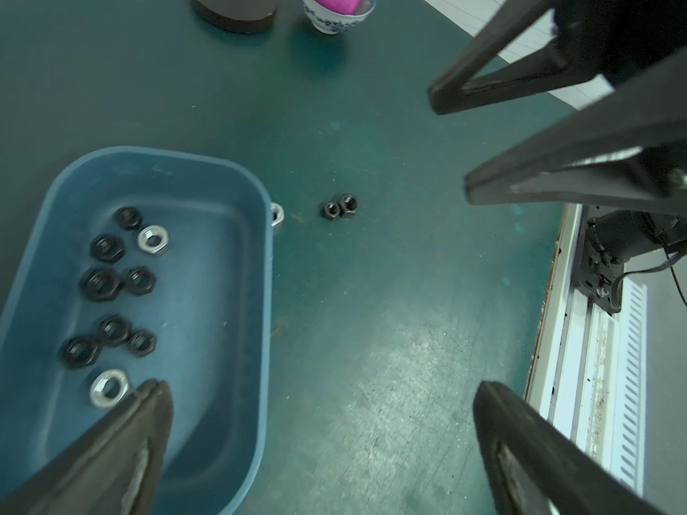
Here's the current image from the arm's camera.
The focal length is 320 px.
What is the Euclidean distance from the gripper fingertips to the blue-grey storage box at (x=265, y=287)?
approximately 160 mm
